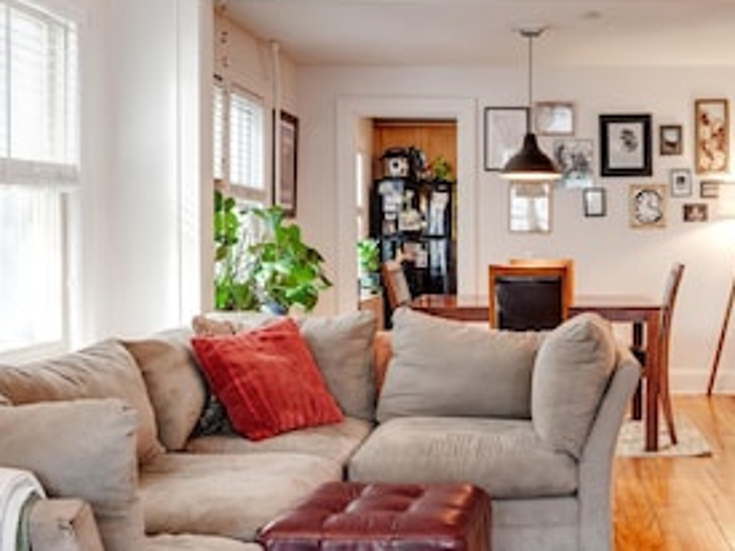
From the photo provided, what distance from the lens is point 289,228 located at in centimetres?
554

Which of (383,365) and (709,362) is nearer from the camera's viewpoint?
(383,365)

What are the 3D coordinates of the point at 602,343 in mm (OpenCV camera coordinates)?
(823, 241, 3414)

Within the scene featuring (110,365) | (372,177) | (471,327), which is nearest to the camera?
(110,365)

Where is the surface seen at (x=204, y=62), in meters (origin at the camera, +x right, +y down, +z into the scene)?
(-0.71, -0.96, 4.63)

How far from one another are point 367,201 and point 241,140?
2.78 metres

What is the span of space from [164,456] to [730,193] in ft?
15.7

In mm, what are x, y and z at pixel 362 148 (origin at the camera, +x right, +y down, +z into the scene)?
(-23, -1041, 8240)

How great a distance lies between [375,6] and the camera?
5.35m

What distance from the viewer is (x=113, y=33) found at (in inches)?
181

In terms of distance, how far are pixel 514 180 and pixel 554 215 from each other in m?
0.61

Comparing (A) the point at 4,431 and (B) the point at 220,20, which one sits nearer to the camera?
(A) the point at 4,431

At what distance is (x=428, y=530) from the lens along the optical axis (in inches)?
96.3

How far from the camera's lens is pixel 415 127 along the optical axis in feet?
30.9

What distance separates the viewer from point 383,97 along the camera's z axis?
738cm

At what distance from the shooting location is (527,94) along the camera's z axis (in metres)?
7.19

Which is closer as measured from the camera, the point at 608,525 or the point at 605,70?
the point at 608,525

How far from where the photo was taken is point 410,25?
5.86 meters

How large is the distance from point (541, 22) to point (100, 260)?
2758 millimetres

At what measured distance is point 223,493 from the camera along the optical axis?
2.91 m

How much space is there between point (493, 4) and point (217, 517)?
10.7 feet

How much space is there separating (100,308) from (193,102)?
38.6 inches

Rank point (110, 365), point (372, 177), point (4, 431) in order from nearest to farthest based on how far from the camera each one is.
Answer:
point (4, 431), point (110, 365), point (372, 177)
